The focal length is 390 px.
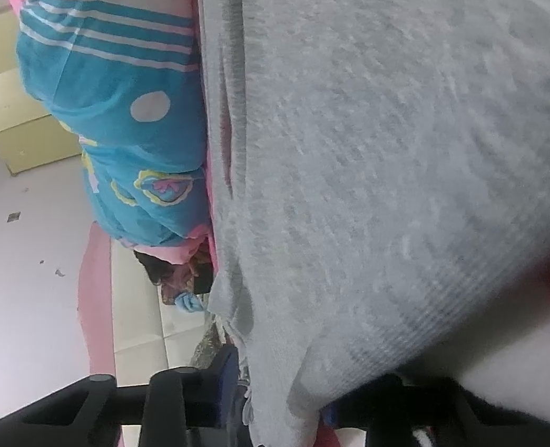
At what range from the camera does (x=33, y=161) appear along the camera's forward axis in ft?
7.404

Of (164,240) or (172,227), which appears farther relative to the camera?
(164,240)

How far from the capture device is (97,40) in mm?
414

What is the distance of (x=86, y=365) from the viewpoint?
130.8 cm

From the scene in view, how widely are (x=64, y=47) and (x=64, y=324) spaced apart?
136.1cm

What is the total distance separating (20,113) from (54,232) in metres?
0.815

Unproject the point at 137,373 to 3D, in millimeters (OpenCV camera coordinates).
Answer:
(-468, 499, 1213)

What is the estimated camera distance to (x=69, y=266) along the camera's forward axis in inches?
66.59

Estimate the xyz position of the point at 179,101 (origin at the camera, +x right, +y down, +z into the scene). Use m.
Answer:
(-0.136, -0.178, 0.545)

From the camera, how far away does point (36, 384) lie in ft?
4.042

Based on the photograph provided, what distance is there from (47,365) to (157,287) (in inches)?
22.28

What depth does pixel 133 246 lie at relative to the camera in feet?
3.807

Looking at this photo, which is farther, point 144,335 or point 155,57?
point 144,335

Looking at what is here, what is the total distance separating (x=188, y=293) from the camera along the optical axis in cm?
134.0

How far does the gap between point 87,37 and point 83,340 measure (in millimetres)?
1314

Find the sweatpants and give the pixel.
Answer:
[413,109]

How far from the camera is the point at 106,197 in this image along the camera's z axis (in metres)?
0.971

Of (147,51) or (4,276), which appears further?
(4,276)
